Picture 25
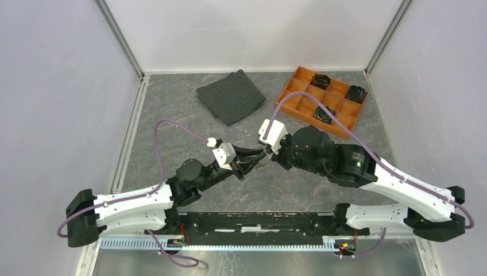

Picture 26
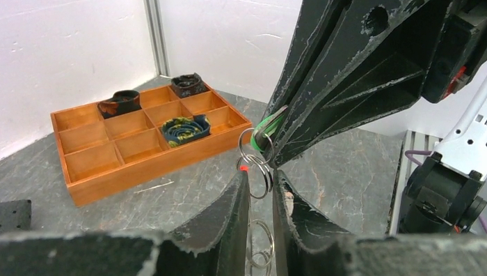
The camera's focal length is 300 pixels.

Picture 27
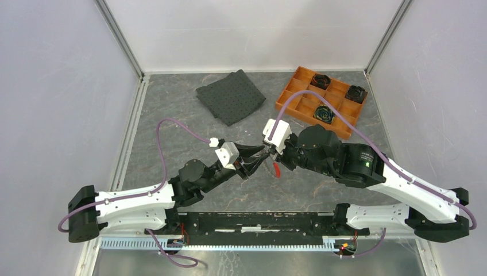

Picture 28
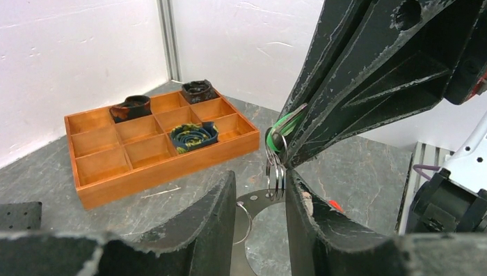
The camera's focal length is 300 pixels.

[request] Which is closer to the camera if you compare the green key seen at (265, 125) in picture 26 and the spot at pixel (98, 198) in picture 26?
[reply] the green key seen at (265, 125) in picture 26
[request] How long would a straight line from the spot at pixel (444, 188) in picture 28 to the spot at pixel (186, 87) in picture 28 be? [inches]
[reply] 22.8in
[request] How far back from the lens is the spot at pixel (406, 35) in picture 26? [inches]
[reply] 4.5in
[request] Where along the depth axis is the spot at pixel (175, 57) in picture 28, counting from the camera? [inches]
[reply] 36.7in
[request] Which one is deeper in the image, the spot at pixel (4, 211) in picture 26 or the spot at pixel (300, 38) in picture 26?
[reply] the spot at pixel (4, 211) in picture 26
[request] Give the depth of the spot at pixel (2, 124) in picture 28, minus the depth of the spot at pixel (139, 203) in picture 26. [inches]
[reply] 4.0in
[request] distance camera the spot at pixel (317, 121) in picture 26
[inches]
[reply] 5.4in
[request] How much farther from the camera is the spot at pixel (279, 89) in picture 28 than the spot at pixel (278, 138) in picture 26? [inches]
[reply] 26.0in
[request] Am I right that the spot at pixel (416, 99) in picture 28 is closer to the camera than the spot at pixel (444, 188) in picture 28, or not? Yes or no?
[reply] yes
